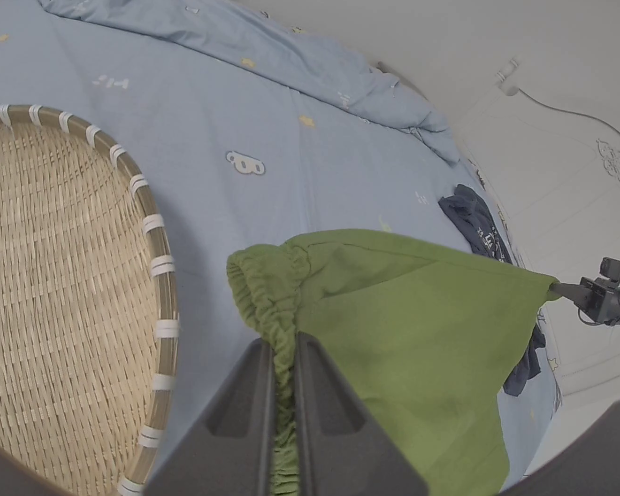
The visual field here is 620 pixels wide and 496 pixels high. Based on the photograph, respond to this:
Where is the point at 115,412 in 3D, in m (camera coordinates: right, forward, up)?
(-0.121, 0.112, -0.112)

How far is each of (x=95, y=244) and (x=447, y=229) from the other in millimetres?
611

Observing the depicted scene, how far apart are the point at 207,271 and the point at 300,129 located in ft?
0.959

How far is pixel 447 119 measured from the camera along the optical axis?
3.827ft

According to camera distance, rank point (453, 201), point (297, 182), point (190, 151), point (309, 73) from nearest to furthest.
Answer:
1. point (190, 151)
2. point (297, 182)
3. point (309, 73)
4. point (453, 201)

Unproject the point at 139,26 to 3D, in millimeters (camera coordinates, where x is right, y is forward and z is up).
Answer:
(-304, 261, 397)

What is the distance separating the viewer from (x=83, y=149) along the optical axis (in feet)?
0.399

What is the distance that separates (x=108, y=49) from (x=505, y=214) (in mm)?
1376

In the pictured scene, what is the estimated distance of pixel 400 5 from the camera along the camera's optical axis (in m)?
0.929

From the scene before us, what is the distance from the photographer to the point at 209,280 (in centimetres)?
19.9

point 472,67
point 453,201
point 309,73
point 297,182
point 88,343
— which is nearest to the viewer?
point 88,343

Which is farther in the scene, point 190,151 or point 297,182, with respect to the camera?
point 297,182

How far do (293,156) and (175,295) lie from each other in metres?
0.277

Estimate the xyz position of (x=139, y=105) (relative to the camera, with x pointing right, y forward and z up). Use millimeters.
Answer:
(-210, 223, 172)

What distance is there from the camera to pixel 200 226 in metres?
0.214

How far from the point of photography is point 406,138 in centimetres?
67.4

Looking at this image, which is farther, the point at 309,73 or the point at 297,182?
the point at 309,73

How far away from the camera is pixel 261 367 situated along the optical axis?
0.250 ft

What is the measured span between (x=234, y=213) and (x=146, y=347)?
0.497 ft

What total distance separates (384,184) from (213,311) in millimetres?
377

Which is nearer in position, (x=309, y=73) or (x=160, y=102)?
(x=160, y=102)

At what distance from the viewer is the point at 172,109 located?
9.83 inches

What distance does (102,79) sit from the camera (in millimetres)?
203
